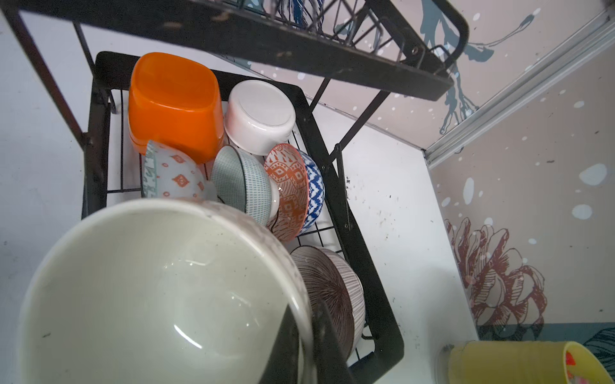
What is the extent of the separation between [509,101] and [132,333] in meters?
0.729

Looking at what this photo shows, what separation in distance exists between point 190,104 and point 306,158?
0.460ft

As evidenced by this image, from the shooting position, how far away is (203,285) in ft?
0.395

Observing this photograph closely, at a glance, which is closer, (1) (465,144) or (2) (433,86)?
(2) (433,86)

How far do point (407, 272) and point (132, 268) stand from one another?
0.411 meters

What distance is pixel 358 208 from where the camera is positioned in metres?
0.416

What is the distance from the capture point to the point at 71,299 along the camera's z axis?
0.088 m

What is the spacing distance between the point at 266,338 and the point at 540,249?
544mm

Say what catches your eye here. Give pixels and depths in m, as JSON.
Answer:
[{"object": "large cream bowl", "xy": [150, 292], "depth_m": 0.112}]

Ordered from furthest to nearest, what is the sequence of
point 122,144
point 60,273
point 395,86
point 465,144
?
point 465,144 > point 122,144 > point 395,86 > point 60,273

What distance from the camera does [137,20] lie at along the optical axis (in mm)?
83

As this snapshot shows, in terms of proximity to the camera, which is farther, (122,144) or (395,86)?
(122,144)

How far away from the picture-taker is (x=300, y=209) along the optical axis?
242 mm

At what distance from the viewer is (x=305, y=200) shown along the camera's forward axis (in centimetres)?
23.8

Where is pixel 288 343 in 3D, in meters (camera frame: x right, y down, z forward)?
(-0.006, 0.046, 0.069)

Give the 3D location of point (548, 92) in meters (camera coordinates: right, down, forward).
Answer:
(0.507, -0.188, 0.451)

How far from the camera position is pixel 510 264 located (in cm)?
43.9

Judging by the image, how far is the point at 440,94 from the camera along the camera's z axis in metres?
0.179
